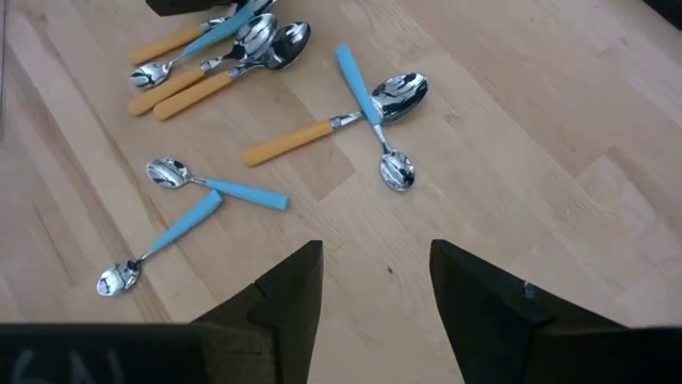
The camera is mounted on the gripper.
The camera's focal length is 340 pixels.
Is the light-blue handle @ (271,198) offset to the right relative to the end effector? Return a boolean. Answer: False
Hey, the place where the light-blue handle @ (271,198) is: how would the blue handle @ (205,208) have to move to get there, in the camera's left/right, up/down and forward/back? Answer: Right 6.8 cm, then up 1.0 cm, then back 1.0 cm.
